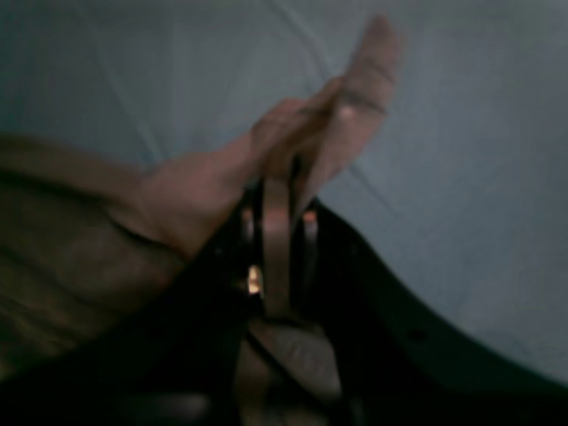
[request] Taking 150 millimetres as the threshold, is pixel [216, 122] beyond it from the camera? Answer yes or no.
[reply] yes
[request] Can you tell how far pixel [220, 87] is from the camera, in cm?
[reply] 24.7 centimetres
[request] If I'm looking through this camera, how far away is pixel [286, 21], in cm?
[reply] 23.2 centimetres
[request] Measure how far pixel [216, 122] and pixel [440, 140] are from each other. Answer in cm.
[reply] 15.4 centimetres
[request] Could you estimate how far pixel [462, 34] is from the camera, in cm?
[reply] 18.4 centimetres
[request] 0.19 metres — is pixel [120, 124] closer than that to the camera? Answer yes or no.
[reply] no
